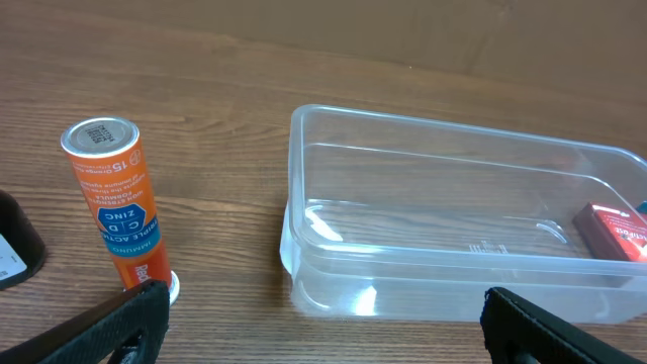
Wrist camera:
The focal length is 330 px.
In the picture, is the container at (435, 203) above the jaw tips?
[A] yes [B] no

A

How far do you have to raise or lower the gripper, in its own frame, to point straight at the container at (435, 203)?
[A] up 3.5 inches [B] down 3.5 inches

B

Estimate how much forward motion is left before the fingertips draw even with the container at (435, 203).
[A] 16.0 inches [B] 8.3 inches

B

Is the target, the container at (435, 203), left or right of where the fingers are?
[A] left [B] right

B

